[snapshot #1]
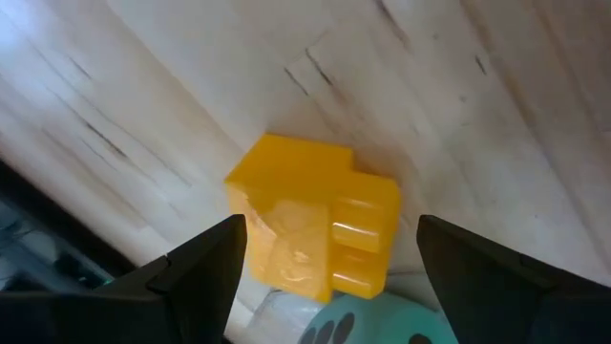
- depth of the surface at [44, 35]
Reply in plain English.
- The surface at [44, 35] sits 14 centimetres from the camera.
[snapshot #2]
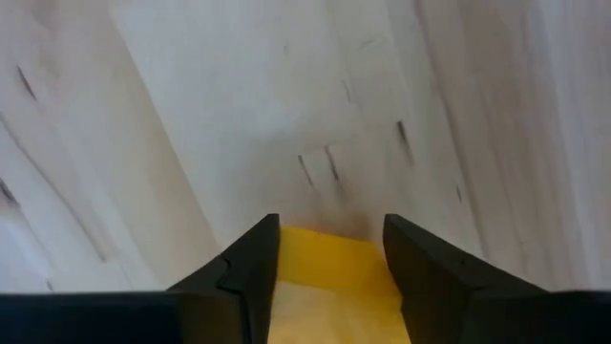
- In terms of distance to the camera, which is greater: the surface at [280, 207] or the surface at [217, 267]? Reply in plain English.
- Between the surface at [280, 207] and the surface at [217, 267], the greater distance from the camera belongs to the surface at [280, 207].
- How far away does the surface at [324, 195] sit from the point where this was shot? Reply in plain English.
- The picture puts the surface at [324, 195] at a depth of 11 centimetres.
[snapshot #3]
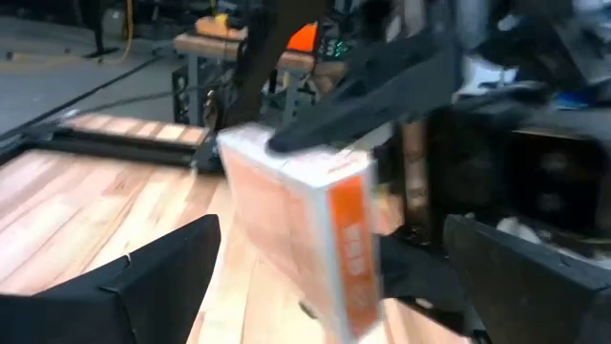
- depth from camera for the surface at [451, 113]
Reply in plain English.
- Along the camera's viewing axis, the surface at [451, 113] is 15 centimetres out.
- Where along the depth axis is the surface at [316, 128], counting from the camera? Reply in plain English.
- The distance between the lens and the surface at [316, 128] is 12 centimetres.
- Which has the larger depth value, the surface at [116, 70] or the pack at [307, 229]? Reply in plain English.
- Looking at the surface at [116, 70] and the pack at [307, 229], the one further back is the surface at [116, 70].
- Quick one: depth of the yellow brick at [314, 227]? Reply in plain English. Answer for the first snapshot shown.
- From the lens, the yellow brick at [314, 227] is about 11 centimetres away.
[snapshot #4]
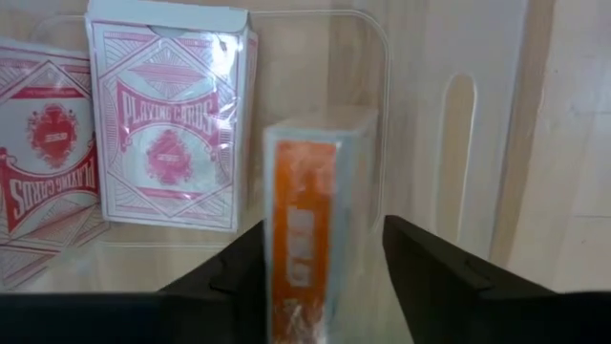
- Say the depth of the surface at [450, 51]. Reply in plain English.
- The distance from the camera to the surface at [450, 51] is 15 centimetres.
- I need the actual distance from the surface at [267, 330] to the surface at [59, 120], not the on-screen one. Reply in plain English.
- As the crow flies, the surface at [267, 330] to the surface at [59, 120] is 12 centimetres.
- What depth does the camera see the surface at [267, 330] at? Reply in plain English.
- The distance between the camera and the surface at [267, 330] comes out to 8 centimetres.
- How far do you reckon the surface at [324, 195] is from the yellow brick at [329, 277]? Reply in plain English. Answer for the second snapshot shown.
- In the real scene, the surface at [324, 195] and the yellow brick at [329, 277] are separated by 3 centimetres, point to point.
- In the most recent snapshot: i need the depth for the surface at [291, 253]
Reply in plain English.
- Measured from the camera, the surface at [291, 253] is 7 centimetres away.
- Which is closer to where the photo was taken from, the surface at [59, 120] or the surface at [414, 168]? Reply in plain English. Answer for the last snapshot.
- Between the surface at [59, 120] and the surface at [414, 168], the one more in the foreground is the surface at [59, 120].
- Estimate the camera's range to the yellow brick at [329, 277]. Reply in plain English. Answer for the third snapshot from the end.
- The distance from the camera to the yellow brick at [329, 277] is 9 centimetres.
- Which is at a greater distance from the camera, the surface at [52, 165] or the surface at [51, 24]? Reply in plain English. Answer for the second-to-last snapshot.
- Comparing the surface at [51, 24] and the surface at [52, 165], the more distant object is the surface at [51, 24].
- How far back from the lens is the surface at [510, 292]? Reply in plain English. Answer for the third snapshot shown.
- From the lens, the surface at [510, 292] is about 8 centimetres away.
